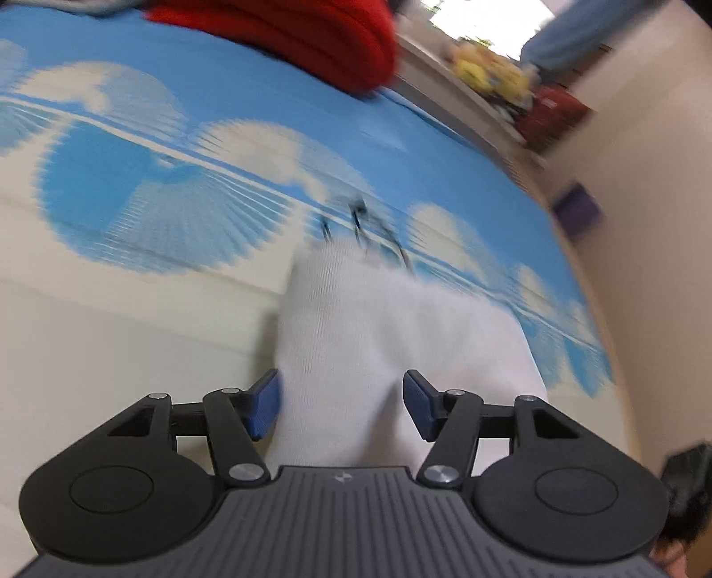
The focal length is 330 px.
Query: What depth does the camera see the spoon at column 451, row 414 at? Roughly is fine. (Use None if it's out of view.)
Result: None
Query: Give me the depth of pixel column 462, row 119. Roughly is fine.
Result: Around 1132 mm
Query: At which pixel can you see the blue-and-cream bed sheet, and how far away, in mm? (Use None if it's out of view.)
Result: column 134, row 187, 239 mm
